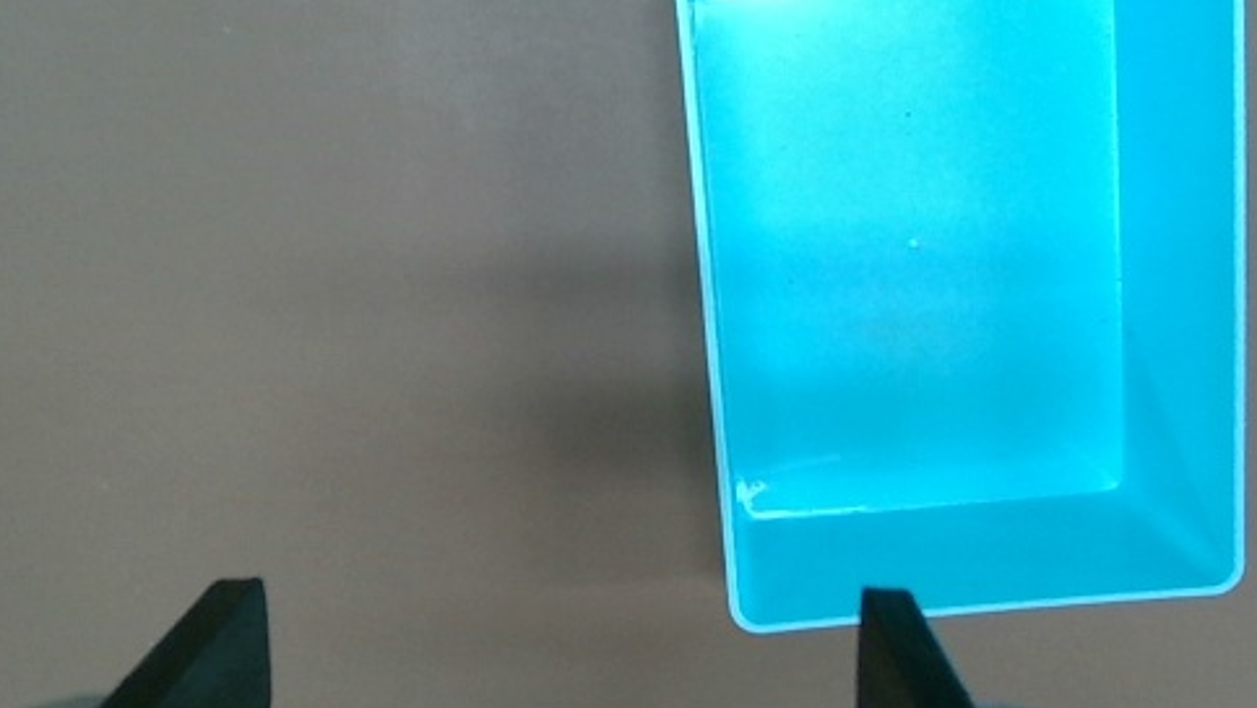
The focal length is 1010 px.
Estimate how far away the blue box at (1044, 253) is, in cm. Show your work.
Actual size ≈ 25.7 cm
Edge pixels: (704, 283), (1243, 236)
Apparent size = √((1243 − 704)² + (283 − 236)²) = 541 px
Distance from the camera = focal length × actual size ÷ apparent size = 1010 × 25.7 ÷ 541 = 48.0 cm
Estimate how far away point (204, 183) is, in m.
0.544
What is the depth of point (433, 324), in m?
0.553
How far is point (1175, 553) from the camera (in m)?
0.499
